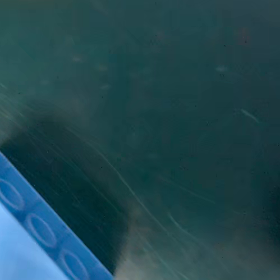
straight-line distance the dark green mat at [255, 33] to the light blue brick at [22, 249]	9.8 cm
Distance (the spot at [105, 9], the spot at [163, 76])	3.0 cm
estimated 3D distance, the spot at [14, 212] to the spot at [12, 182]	1.6 cm
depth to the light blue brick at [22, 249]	10.6 cm
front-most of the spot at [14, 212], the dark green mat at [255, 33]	The spot at [14, 212]
